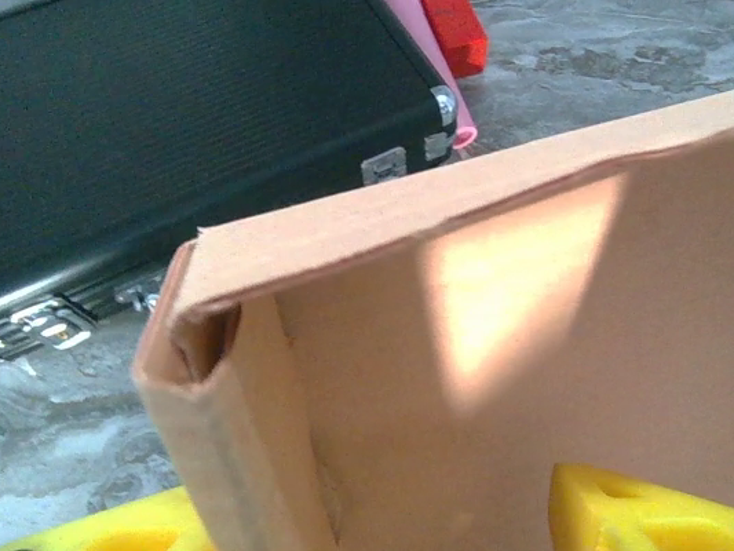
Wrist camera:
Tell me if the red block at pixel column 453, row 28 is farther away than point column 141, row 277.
Yes

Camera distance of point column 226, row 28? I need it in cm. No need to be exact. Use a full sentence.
The range from the camera to point column 226, row 28 is 33 cm.

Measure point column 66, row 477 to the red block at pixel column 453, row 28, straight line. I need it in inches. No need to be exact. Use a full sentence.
The estimated distance from the red block at pixel column 453, row 28 to point column 66, row 477 is 14 in.

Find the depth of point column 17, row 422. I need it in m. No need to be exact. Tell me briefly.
Point column 17, row 422 is at a depth of 0.31 m.

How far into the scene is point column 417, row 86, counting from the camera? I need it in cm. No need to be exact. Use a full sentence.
The camera sees point column 417, row 86 at a depth of 30 cm.

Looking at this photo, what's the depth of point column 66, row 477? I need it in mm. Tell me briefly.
The depth of point column 66, row 477 is 290 mm.

